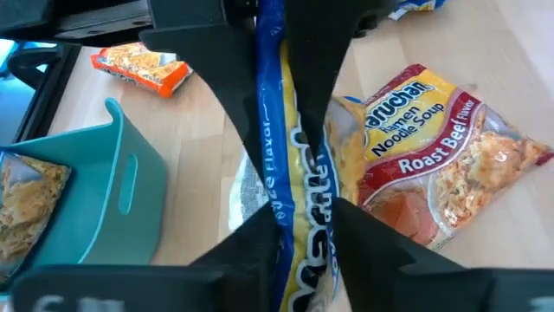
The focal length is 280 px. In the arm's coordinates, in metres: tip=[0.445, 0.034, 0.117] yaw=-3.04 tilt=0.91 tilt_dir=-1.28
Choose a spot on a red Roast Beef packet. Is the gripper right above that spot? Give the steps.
Red Roast Beef packet: pixel (433, 165)
Going straight down, the gripper lands at: (305, 207)
Error right in the image ≈ 0.074 m
Error up in the image ≈ 0.051 m
Image right, in the arm's axes = (cos(yaw), sin(yaw)) = (cos(-3.04), sin(-3.04)) = (-0.995, -0.101)
Image up, in the arm's axes = (-sin(yaw), cos(yaw)) = (0.101, -0.995)
Move = error right × image right + error up × image up = 0.074 × (-0.995, -0.101) + 0.051 × (0.101, -0.995) = (-0.068, -0.058) m
Target = tip + move = (0.445, 0.034) + (-0.068, -0.058) = (0.377, -0.024) m
Length of the move = √((-0.068)² + (-0.058)²) = 0.089 m
Lined up (within 0.02 m)? 0.089 ≥ 0.02, so no
